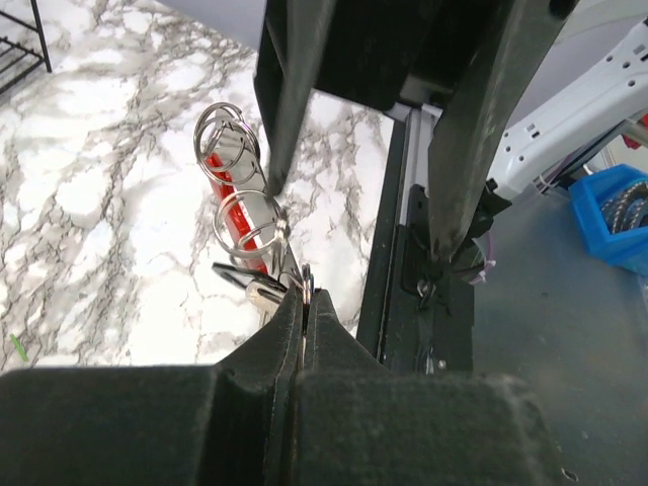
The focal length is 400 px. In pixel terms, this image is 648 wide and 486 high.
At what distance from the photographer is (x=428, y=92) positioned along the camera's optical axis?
170 mm

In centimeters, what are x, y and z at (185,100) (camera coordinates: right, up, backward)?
(-19.5, 20.3, -54.5)

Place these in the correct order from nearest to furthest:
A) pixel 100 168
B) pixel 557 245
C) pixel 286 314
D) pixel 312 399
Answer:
pixel 312 399, pixel 286 314, pixel 100 168, pixel 557 245

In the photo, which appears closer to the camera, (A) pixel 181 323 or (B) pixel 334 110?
(A) pixel 181 323

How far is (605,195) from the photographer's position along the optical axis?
74.3 centimetres

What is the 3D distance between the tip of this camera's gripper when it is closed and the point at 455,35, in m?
0.12

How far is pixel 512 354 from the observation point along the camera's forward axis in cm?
52.9

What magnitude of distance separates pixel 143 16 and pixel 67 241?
0.41 metres

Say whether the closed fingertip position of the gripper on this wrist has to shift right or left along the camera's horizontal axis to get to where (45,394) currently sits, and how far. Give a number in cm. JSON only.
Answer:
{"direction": "left", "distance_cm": 1.7}

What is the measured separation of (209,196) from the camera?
0.48 m

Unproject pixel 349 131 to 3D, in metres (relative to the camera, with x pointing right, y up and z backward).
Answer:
(0.038, 0.192, -0.651)

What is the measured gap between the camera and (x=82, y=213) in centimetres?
40.6

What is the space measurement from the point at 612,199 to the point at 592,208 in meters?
0.06

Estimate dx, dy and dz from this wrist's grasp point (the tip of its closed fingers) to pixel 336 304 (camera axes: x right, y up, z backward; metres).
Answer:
(0.018, -0.048, -0.319)

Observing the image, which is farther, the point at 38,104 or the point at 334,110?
the point at 334,110

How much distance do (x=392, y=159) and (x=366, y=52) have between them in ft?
1.68

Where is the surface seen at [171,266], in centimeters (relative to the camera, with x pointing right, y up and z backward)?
(-16.2, -2.0, -41.4)

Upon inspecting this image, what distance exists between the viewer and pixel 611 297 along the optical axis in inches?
26.93

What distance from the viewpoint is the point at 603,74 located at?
375 millimetres

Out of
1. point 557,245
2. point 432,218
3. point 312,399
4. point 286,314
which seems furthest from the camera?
point 557,245

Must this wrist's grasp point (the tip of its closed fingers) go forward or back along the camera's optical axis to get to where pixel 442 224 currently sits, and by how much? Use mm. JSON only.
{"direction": "back", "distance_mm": 22}

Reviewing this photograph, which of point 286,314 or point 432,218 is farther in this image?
point 432,218

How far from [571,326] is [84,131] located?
72.4 centimetres

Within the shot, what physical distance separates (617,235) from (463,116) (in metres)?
0.69

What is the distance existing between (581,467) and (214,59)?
2.478 ft

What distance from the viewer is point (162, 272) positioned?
0.41m

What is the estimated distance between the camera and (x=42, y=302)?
35.0 centimetres
